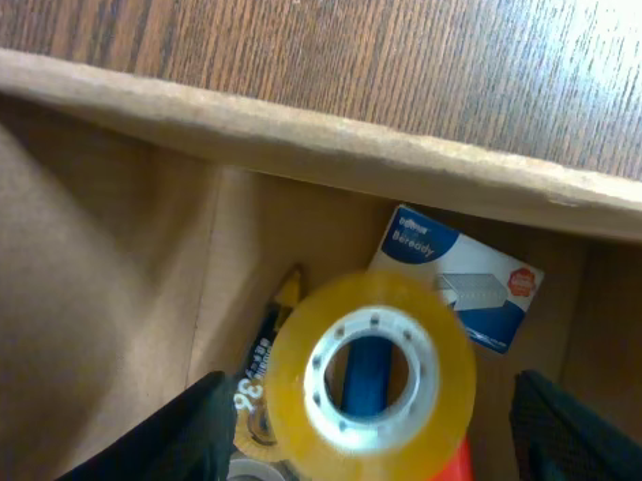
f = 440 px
Is the box located at (484, 282) sitting left or right of the fingertips? Right
how far is the box located at (484, 282) in front of gripper along the direction its pointing
(in centimetres) No need to be exact. Say it as you would aloud. Five centimetres
Does the direction the gripper faces take it within 4.8 centimetres of the tape roll located at (391, 446)? (Y/N) Y
